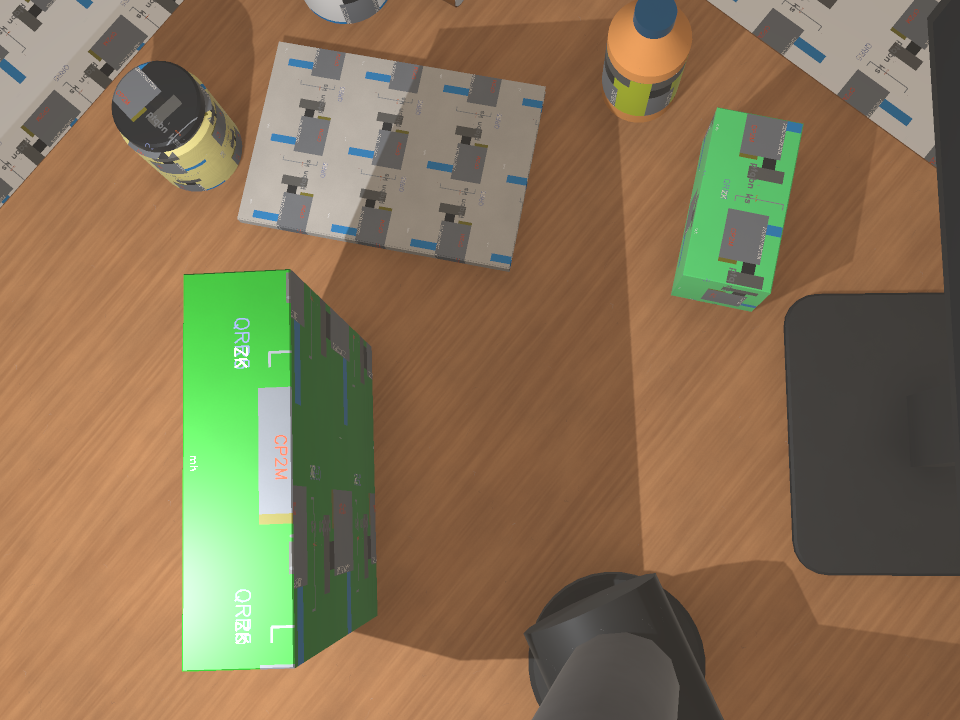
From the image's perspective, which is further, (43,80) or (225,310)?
(43,80)

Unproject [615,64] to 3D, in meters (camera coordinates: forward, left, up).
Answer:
(0.800, -0.102, 0.222)

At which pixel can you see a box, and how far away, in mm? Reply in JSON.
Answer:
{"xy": [273, 473], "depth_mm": 572}

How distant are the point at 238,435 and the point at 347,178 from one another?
35.8cm

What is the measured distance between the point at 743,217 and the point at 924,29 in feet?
3.713

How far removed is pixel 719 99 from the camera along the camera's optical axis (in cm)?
88.2

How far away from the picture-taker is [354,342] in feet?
2.582

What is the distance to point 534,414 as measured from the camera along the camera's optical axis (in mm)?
854

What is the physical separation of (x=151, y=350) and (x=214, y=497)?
344 mm

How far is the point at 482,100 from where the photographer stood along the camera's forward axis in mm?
882

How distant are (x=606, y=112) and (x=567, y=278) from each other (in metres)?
0.145

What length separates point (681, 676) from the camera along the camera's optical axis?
693mm

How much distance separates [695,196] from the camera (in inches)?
32.57

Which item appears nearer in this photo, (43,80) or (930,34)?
(930,34)

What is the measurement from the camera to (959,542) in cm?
81.2

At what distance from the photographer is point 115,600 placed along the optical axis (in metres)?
0.853

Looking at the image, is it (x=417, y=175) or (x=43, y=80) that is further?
(x=43, y=80)

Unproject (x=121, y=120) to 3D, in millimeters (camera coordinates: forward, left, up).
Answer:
(793, 267, 179)
